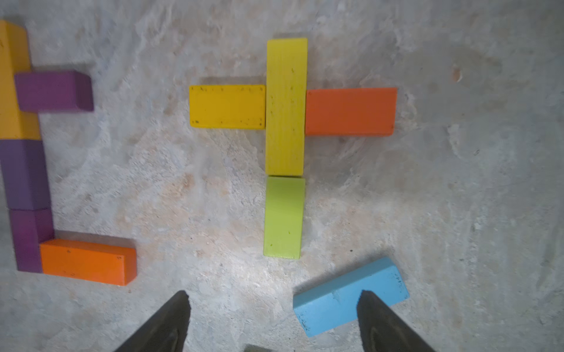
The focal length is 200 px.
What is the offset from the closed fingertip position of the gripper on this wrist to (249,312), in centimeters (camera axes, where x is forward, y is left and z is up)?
(9.1, 2.3, -6.0)

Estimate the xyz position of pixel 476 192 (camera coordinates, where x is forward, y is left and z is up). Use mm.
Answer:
(150, -154, -4)

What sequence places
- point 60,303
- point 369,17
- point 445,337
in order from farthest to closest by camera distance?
point 60,303 → point 445,337 → point 369,17

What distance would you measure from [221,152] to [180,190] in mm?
52

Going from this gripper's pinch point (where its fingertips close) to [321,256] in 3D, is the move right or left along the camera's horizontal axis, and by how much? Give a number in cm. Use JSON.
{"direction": "right", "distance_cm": 4.1}

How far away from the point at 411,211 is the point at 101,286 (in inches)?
11.98

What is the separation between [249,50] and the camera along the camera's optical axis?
0.521 feet

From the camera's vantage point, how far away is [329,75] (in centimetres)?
15.4

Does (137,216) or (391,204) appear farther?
(137,216)

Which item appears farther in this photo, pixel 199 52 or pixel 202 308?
pixel 202 308

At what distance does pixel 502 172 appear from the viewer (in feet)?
0.478

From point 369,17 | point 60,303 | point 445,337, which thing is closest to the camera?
point 369,17

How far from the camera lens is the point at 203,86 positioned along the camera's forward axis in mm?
153

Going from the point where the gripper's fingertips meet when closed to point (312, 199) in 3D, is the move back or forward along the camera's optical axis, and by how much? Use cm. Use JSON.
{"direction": "forward", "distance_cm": 7.2}

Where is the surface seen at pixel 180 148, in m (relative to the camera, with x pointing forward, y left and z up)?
(0.175, 0.083, 0.032)

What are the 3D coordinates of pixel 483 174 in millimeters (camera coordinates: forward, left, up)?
(148, -157, 8)

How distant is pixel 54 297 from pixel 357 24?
383 millimetres

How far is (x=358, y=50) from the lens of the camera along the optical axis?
149mm

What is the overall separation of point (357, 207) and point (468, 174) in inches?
3.30

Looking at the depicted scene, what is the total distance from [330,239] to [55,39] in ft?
0.977

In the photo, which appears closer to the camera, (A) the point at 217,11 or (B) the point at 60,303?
(A) the point at 217,11

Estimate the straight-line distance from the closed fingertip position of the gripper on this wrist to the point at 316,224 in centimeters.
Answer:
8.4

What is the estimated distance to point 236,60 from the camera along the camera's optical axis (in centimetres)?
16.1

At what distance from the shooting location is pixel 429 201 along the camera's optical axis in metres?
0.155

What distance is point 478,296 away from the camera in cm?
15.8

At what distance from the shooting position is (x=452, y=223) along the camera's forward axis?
154 mm

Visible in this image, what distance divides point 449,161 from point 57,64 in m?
0.346
